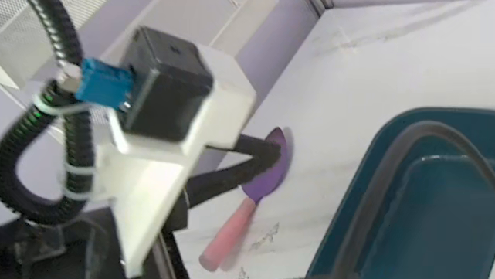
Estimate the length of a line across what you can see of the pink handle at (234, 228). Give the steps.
True size: about 10.0 cm
Edge pixels: (205, 267), (255, 202)
Apparent size = sqrt((255 - 205)^2 + (267 - 202)^2) = 82 px
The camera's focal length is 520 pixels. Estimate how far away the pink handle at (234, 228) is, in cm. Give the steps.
Distance = focal length * true size / apparent size = 520 * 10.0 / 82 = 63.4 cm
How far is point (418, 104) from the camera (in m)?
0.661
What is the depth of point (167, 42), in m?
0.200
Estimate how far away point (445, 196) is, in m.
0.543
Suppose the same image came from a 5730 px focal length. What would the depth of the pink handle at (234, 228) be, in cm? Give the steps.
Distance = focal length * true size / apparent size = 5730 * 10.0 / 82 = 698.8 cm
